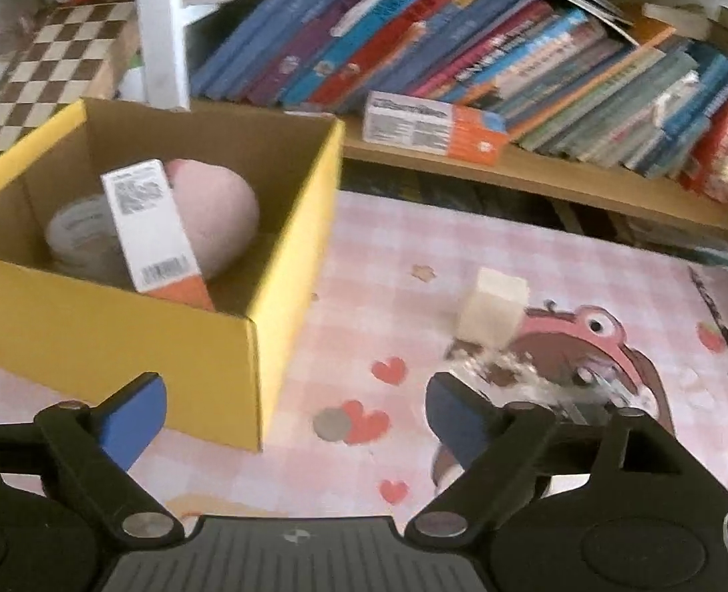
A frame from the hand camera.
Input: How far away does the cream cube at x=490, y=311 sit from the point where this was shot?
Output: The camera is 35.1 cm from the cream cube at x=490, y=311.
Input: Locate the yellow cardboard box and estimate the distance from the camera (centimeters).
Output: x=97, y=325, 22.6 cm
Input: Where in the image do you see a coin, and how far from the camera (in centimeters)?
Output: x=332, y=424, 31.0 cm
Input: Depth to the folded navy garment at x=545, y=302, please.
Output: I can't answer that: there isn't a folded navy garment in the photo.
